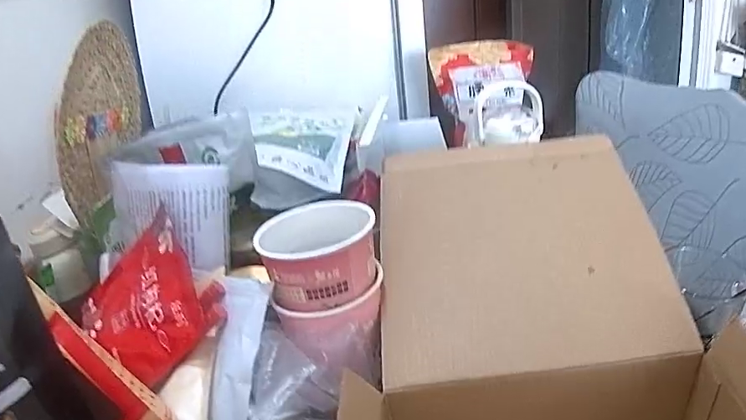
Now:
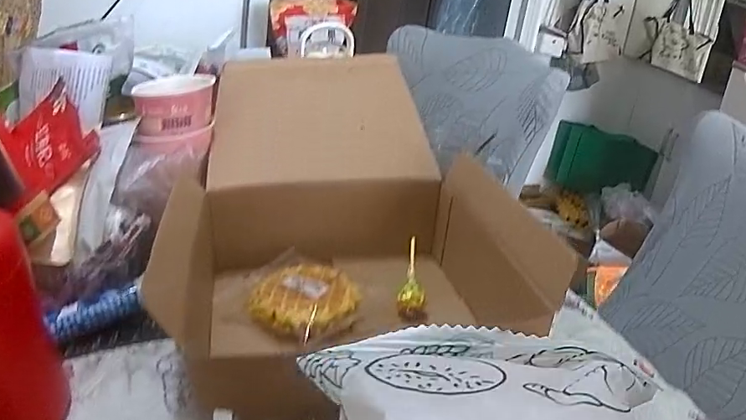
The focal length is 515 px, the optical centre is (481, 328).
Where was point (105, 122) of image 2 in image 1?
[232, 260]
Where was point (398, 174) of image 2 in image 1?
[648, 350]
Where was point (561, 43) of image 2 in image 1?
[741, 60]
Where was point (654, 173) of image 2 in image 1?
out of view
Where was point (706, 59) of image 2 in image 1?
out of view
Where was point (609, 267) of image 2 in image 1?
out of view
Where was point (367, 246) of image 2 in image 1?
out of view
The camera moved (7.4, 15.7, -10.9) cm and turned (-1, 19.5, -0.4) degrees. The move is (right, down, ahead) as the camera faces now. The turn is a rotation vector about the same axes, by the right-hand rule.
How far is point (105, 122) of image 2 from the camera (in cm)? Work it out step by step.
In image 1: (232, 260)
Lens distortion: too large to triangulate
Depth: about 42.9 cm
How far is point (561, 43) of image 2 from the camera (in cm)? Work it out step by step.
In image 1: (741, 60)
Lens distortion: too large to triangulate
Depth: about 185.9 cm
